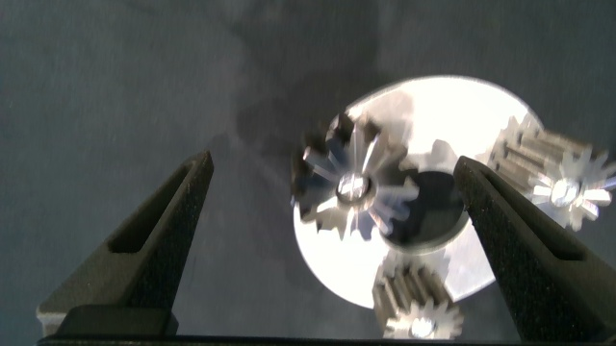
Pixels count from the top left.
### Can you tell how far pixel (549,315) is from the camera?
Looks like 73mm.

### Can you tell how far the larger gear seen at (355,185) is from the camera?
Looks like 121mm.

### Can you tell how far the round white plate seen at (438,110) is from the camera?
Looks like 141mm.

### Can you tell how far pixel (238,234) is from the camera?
Looks like 171mm.

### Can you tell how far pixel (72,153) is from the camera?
Looks like 149mm.

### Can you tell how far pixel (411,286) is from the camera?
Looks like 168mm.

